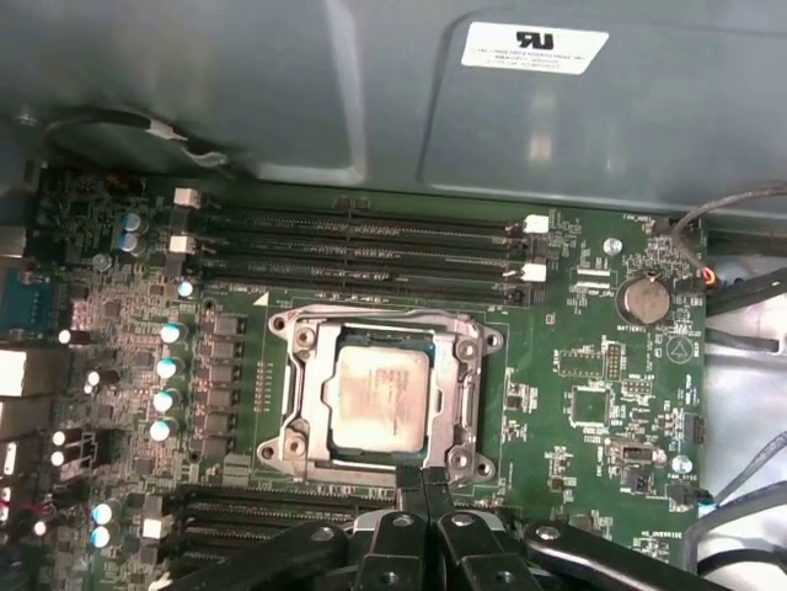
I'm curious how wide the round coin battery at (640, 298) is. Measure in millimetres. 24 mm
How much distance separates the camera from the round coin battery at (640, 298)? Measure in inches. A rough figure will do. 8 in
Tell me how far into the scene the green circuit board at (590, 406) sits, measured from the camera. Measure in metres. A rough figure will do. 0.21 m
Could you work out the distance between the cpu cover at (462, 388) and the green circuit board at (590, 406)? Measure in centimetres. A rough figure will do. 6 cm
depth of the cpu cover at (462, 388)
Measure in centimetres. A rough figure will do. 21 cm
